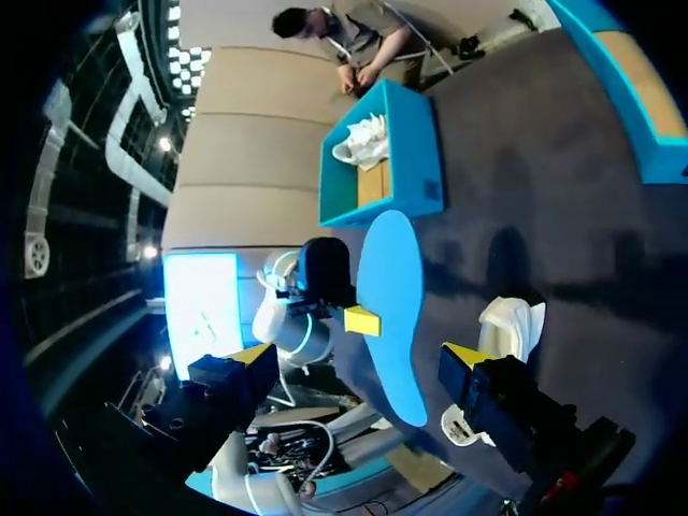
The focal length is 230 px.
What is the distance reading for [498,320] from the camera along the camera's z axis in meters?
0.23

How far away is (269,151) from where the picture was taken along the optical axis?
1932 millimetres

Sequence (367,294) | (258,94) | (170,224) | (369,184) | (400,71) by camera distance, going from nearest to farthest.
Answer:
(367,294), (369,184), (400,71), (170,224), (258,94)

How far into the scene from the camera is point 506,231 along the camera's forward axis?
32.6 centimetres

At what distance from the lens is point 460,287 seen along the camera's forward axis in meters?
0.42

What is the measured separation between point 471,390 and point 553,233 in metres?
0.32

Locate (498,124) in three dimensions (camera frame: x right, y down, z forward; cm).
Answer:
(25.8, -26.1, 30.3)

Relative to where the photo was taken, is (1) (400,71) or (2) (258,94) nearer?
(1) (400,71)

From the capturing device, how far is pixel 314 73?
1.74 meters

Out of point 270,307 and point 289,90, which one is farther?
point 289,90

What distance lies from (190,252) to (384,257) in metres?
1.85

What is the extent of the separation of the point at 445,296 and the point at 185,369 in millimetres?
1953

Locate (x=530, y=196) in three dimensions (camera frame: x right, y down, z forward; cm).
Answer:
(27.7, -11.1, 27.8)

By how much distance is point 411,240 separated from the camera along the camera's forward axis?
19.8 centimetres

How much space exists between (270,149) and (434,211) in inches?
82.19

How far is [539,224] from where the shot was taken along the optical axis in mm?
271

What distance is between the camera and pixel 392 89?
378 mm

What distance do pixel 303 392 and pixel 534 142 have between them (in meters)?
2.67

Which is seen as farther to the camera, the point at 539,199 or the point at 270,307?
the point at 270,307

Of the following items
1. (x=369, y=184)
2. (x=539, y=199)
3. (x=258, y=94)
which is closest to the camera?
(x=539, y=199)

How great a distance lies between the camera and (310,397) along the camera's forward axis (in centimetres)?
220.9

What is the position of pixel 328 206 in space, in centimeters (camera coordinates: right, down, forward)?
(-9.9, -18.3, 70.3)

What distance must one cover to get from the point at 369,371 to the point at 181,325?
61.09 inches
